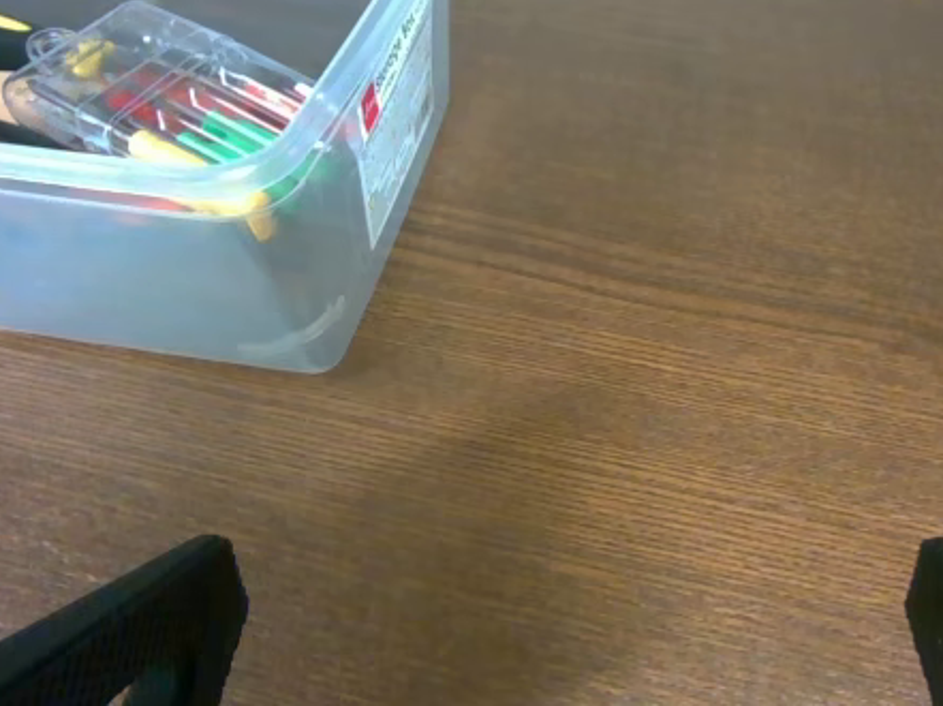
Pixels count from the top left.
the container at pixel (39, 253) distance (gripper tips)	19.0 cm
